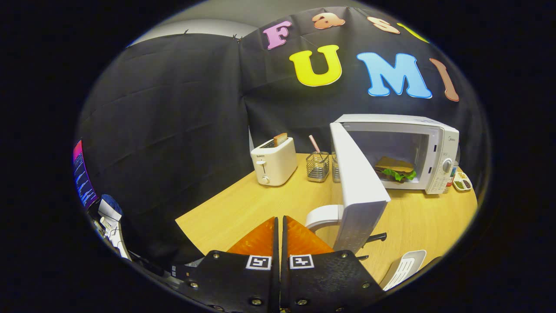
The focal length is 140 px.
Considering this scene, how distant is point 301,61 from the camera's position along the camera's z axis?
0.629 meters

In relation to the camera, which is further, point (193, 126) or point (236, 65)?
point (236, 65)

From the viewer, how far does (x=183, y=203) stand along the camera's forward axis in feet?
2.210

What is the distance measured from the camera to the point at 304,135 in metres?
0.836

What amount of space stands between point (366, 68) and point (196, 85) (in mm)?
961

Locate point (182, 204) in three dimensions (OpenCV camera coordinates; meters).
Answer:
(-0.593, 0.287, 0.666)

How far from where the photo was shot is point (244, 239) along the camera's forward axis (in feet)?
0.304

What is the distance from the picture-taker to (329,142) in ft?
2.515

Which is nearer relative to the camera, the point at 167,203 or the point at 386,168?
the point at 386,168

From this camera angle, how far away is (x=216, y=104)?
0.772 meters

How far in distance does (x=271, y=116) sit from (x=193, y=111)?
1.643 feet

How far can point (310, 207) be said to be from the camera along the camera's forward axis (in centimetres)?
39.8

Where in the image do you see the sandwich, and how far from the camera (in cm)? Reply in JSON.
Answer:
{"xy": [395, 169], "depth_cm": 33.2}

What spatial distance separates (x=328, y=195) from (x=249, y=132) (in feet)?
2.660

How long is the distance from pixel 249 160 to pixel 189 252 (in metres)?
0.957

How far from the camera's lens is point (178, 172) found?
64.8cm

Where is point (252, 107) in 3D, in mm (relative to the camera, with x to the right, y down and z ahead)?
(-214, -451, 942)

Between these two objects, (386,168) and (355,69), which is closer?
(386,168)
